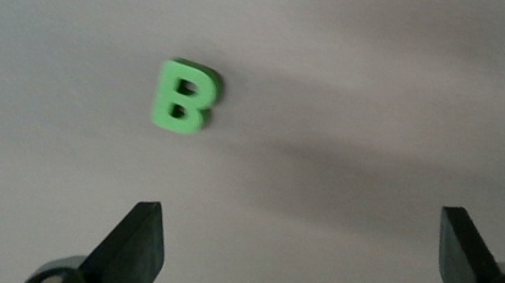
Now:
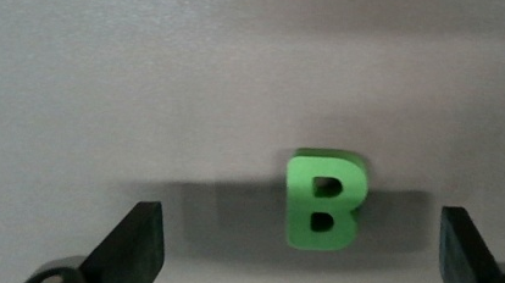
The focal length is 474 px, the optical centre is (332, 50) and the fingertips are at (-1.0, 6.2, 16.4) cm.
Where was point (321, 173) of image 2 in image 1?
[184, 77]
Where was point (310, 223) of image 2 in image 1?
[168, 109]
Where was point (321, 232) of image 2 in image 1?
[175, 118]
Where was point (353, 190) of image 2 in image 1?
[204, 95]
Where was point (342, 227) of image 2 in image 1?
[190, 119]
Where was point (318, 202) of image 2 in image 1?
[177, 96]
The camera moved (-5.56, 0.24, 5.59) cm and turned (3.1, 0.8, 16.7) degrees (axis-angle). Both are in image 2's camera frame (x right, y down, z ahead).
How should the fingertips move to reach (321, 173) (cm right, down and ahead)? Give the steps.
In image 1: (184, 77)
Lens distortion: small
With the camera's turn undone = (184, 77) rotated by (-3.1, -0.8, -16.7) degrees = (194, 146)
Parallax in x = 194 - 321 = -127 px
Pixels from centre = 194 - 332 = -138 px
Depth = (focal length * move right - pixels from centre * move ahead) / parallax = (474 * (-5.56) - (-138) * 5.59) / (-127) = (-2635.44 - (-771.42)) / (-127) = -1864.02 / (-127) = 14.7 cm
Right of the camera = (x - centre x) * depth / focal length = (321 - 332) * 14.7 / 474 = -0.3 cm
Down from the camera = (y - centre y) * depth / focal length = (173 - 50) * 14.7 / 474 = 3.8 cm
Offset = (right, down, depth) - fingertips = (-0.3, 3.8, 14.7) - (-1.0, 6.2, 16.4) = (0.7, -2.4, -1.7) cm
Would the fingertips close on that exact spot? no
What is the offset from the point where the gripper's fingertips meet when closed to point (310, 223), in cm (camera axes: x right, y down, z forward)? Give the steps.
In image 1: (168, 109)
Lens distortion: small
With the camera's turn undone = (168, 109) rotated by (-3.1, -0.8, -16.7) degrees = (187, 182)
Parallax in x = 187 - 310 = -123 px
Pixels from centre = 187 - 332 = -145 px
Depth = (focal length * move right - pixels from centre * move ahead) / parallax = (474 * (-5.56) - (-145) * 5.59) / (-123) = (-2635.44 - (-810.55)) / (-123) = -1824.89 / (-123) = 14.8 cm
Right of the camera = (x - centre x) * depth / focal length = (310 - 332) * 14.8 / 474 = -0.7 cm
Down from the camera = (y - centre y) * depth / focal length = (223 - 50) * 14.8 / 474 = 5.4 cm
Offset = (right, down, depth) - fingertips = (-0.7, 5.4, 14.8) - (-1.0, 6.2, 16.4) = (0.3, -0.8, -1.6) cm
Would the fingertips close on that exact spot? yes
